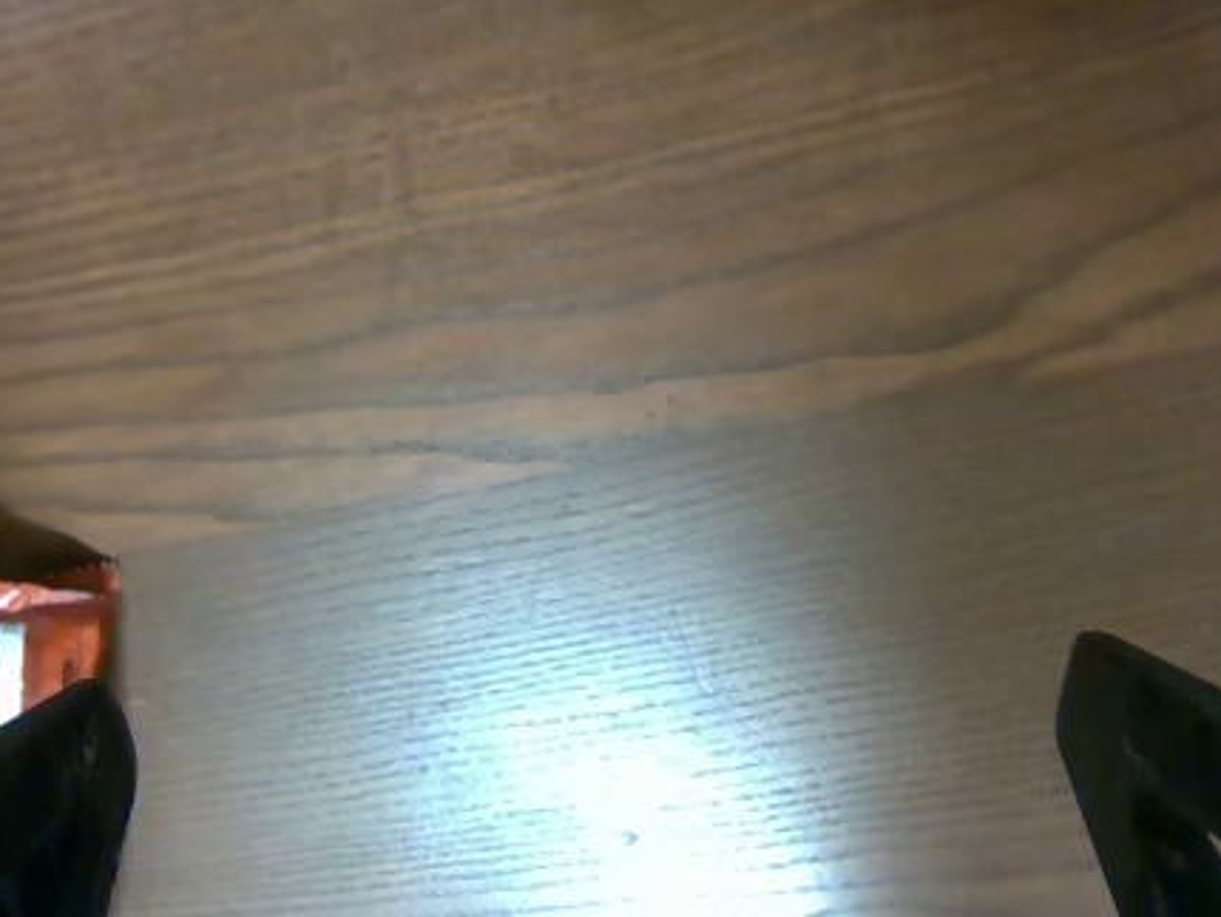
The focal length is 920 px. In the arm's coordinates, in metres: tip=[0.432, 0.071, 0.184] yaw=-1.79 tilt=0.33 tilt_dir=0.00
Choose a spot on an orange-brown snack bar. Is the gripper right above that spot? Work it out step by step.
Orange-brown snack bar: pixel (24, 631)
Spot straight below the gripper: (618, 451)
Error right in the image ≈ -0.186 m
Error up in the image ≈ -0.059 m
Image right, in the arm's axes = (cos(yaw), sin(yaw)) = (cos(-1.79), sin(-1.79)) = (-0.217, -0.976)
Image up, in the arm's axes = (-sin(yaw), cos(yaw)) = (0.976, -0.217)
Move = error right × image right + error up × image up = -0.186 × (-0.217, -0.976) + (-0.059) × (0.976, -0.217) = (-0.017, 0.194) m
New position = tip + move = (0.432, 0.071) + (-0.017, 0.194) = (0.415, 0.265) m
Distance to move = √((-0.017)² + 0.194²) = 0.195 m
Lined up (within 0.02 m)? 0.195 ≥ 0.02, so no
